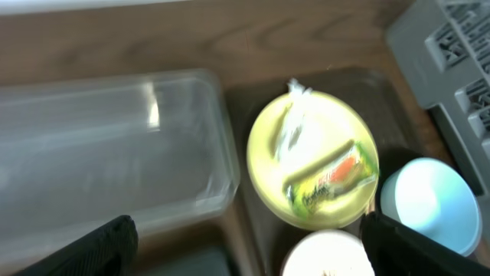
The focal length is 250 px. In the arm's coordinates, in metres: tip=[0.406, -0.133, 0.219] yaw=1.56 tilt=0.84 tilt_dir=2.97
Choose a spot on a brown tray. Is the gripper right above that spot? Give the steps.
Brown tray: at (357, 85)
Going straight down, the gripper lands at: (212, 230)
Error right in the picture ≈ 0.224 m
Error up in the picture ≈ 0.227 m
Picture right, in the arm's axes = (cos(yaw), sin(yaw)) = (cos(1.56), sin(1.56)) = (0.011, 1.000)
Picture up, in the arm's axes = (-sin(yaw), cos(yaw)) = (-1.000, 0.011)
Move = error right × picture right + error up × picture up = 0.224 × (0.011, 1.000) + 0.227 × (-1.000, 0.011) = (-0.225, 0.226) m
New position = tip + move = (0.406, -0.133) + (-0.225, 0.226) = (0.181, 0.093) m
Length of the move = √((-0.225)² + 0.226²) = 0.319 m
Lined up (within 0.02 m)? 0.319 ≥ 0.02, so no
